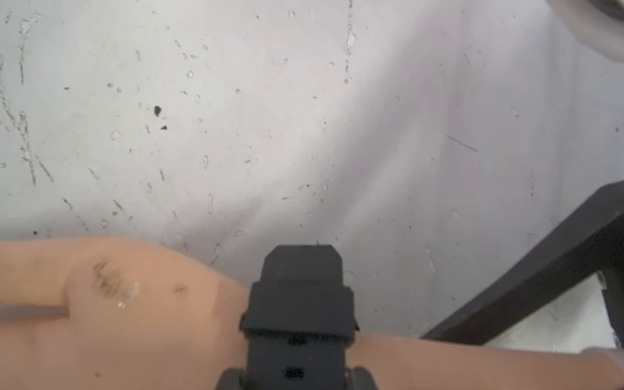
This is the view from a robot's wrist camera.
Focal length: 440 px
Q1. Of the surface at (355, 90) and the surface at (66, 174), which is a longer way from the camera?
A1. surface at (355, 90)

Q2. what is distance between the surface at (355, 90) and the surface at (274, 374)
In centimetres, please.
A2. 11.3

Q3. Let me know the depth of the surface at (274, 374). In centimetres, please.
A3. 9.8

Q4. Is distance camera to the surface at (334, 130) smaller than 40cm? (yes/no)
A4. Yes

Q5. How far apart, point to point, are the surface at (66, 174) and the surface at (334, 130) (centimetres)?
A5. 9.8

Q6. Out of the surface at (247, 382) and the surface at (184, 200), which one is the farther away?
A6. surface at (184, 200)

Q7. Please tell me the depth of the surface at (457, 327) as seen from the camera. In centimetres, please.
A7. 13.4

